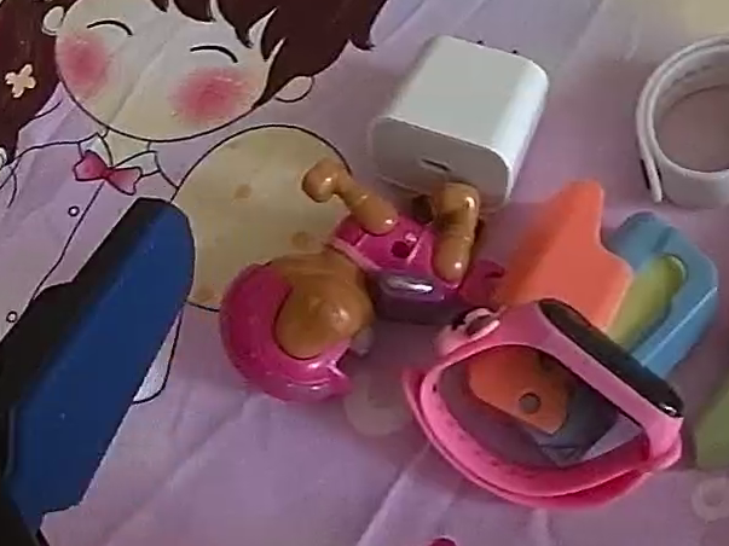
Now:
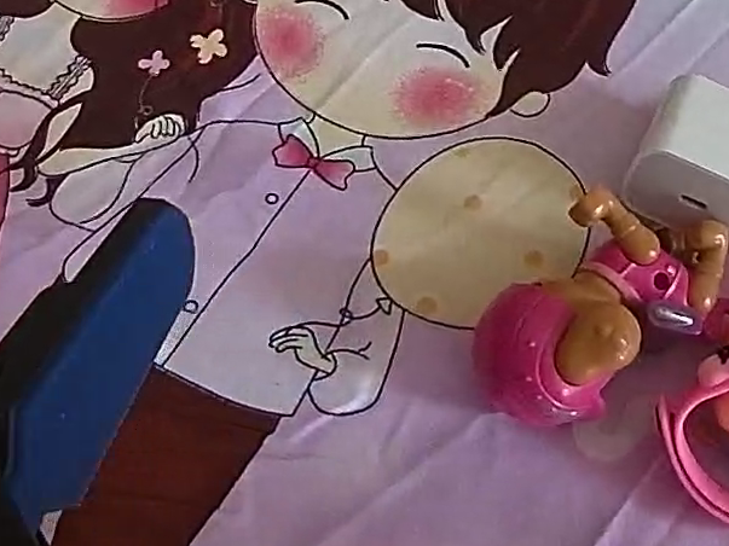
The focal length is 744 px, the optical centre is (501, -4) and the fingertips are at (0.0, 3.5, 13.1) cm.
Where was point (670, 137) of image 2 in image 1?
[399, 102]
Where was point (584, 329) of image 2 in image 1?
[296, 303]
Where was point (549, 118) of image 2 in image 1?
[312, 100]
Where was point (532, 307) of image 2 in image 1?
[253, 286]
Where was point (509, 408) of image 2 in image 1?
[263, 387]
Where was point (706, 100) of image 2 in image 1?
[446, 60]
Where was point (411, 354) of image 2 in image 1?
[191, 341]
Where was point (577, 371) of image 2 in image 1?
[297, 345]
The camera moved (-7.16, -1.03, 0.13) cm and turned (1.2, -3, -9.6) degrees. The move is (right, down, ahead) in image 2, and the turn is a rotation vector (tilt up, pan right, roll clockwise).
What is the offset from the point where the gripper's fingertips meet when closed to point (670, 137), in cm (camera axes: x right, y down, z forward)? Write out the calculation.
Match in image 1: (399, 102)
Lens distortion: small
Corrected for the turn = (399, 102) rotated by (-1.2, 3, 9.6) degrees = (421, 102)
Disparity in x = 421 − 670 = -249 px
Pixels from centre = 421 − 501 = -80 px
Depth = (focal length × move right − pixels from centre × move ahead) / disparity = (744 × (-7.16) − (-80) × 0.13) / (-249) = (-5327.04 − (-10.4)) / (-249) = -5316.64 / (-249) = 21.4 cm
Right of the camera ≈ 5.0 cm
Down from the camera ≈ 4.2 cm
Offset = (right, down, depth) − fingertips = (5.0, 4.2, 21.4) − (0.0, 3.5, 13.1) = (5.0, 0.7, 8.3) cm
Would the fingertips close on that exact spot? no
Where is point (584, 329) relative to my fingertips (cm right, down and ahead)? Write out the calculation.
Match in image 1: (296, 303)
Lens distortion: too large to triangulate
Depth ≈ 16.1 cm
Right of the camera ≈ 2.0 cm
Down from the camera ≈ 7.8 cm
Offset = (right, down, depth) − fingertips = (2.0, 7.8, 16.1) − (0.0, 3.5, 13.1) = (2.0, 4.3, 3.0) cm
Would the fingertips close on that exact spot? no
